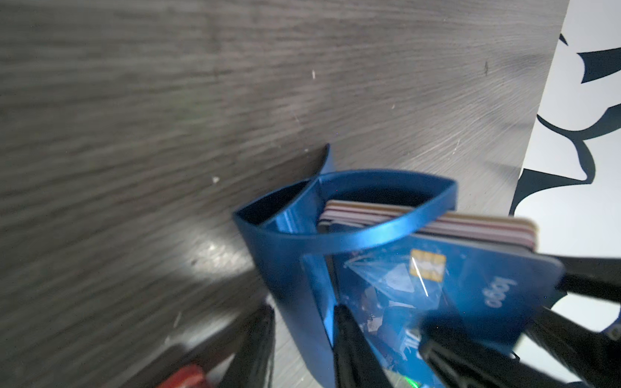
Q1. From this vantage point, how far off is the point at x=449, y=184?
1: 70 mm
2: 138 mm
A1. 1

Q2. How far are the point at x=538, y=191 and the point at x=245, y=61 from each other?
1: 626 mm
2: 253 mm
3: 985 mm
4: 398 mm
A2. 1

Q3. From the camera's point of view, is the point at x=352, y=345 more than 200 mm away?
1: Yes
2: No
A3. 2

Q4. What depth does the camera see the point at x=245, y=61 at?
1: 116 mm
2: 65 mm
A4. 2

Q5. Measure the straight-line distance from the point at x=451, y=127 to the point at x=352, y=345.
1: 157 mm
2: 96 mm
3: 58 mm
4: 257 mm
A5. 1

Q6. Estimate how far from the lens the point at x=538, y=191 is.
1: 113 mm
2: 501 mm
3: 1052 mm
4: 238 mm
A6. 2

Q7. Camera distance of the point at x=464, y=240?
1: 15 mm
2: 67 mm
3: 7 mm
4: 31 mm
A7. 2

